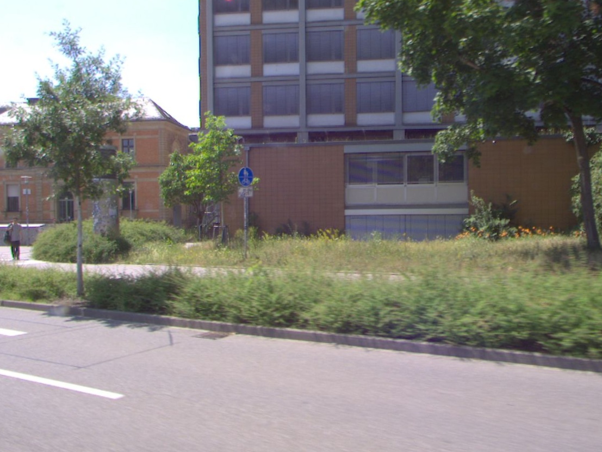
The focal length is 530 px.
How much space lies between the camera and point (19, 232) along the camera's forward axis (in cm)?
2285

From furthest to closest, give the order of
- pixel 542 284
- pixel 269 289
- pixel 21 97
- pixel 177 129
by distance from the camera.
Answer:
pixel 177 129 > pixel 21 97 > pixel 269 289 > pixel 542 284

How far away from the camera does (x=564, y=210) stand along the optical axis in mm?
23544

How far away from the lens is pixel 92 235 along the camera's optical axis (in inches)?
827

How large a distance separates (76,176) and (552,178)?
20.2 m

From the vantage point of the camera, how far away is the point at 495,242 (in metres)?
19.5

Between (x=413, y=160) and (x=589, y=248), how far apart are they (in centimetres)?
1429

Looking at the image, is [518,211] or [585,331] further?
[518,211]

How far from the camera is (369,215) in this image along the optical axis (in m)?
25.6

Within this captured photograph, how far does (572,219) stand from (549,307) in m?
19.6

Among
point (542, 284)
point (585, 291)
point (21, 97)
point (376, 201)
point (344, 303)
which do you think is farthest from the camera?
point (376, 201)

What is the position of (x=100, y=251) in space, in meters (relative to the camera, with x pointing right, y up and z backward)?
(-7.28, -0.91, -19.80)

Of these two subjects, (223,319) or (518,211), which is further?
(518,211)

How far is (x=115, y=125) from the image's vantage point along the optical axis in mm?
11234

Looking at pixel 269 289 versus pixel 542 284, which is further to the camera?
pixel 269 289

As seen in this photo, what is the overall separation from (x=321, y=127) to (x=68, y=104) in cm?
2828

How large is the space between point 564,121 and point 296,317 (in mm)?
8524

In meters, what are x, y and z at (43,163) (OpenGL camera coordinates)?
(-5.39, 1.26, -11.51)

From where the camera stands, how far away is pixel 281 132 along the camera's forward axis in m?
38.5

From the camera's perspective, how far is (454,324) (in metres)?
6.54

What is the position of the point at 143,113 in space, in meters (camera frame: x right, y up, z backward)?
(-3.16, 2.17, -10.97)

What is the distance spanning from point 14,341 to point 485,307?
255 inches

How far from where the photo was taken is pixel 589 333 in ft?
18.7
